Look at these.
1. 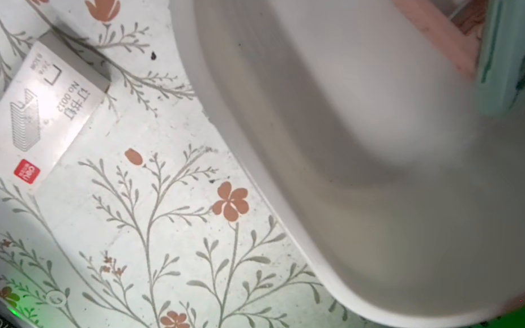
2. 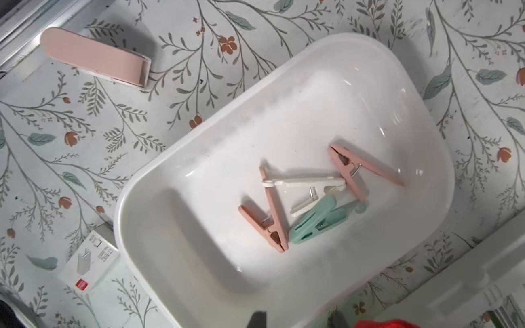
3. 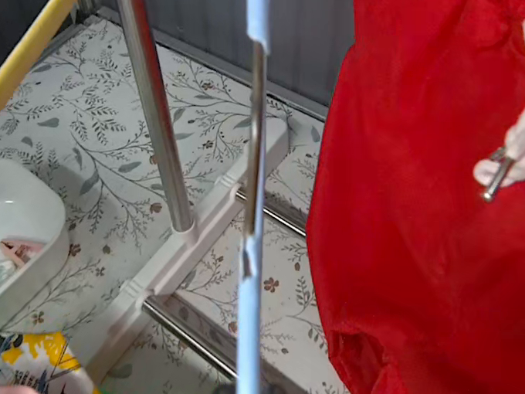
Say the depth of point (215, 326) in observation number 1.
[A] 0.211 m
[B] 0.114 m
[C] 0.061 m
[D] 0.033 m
[A]
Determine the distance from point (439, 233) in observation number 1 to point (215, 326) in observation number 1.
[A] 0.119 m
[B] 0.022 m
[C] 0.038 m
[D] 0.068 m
[A]
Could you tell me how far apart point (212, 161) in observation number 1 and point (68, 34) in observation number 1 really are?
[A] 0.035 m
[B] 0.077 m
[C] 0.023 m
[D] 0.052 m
[B]
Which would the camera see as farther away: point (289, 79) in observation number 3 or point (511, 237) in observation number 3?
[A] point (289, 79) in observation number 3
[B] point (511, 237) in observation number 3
[A]
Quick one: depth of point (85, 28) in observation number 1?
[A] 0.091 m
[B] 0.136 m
[B]
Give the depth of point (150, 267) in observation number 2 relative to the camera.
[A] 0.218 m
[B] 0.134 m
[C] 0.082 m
[A]
